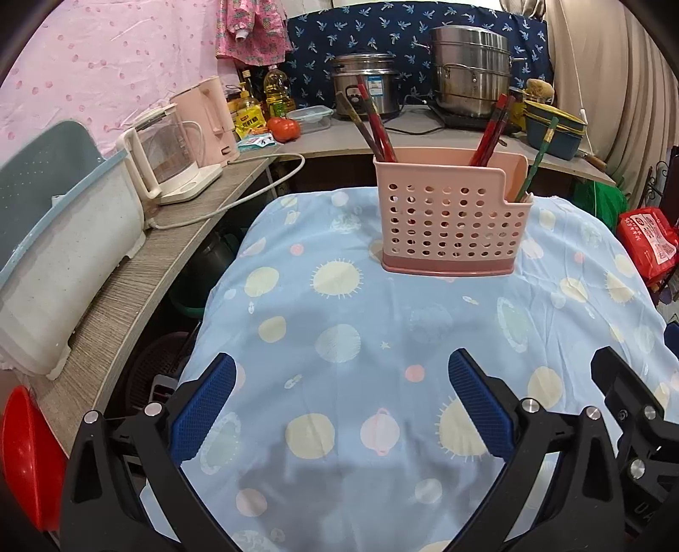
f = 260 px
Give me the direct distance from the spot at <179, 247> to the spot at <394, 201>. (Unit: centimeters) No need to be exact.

32 centimetres.

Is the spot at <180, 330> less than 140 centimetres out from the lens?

Yes.

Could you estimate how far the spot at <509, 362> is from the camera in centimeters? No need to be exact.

22 centimetres.

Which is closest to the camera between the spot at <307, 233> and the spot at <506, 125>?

The spot at <307, 233>.

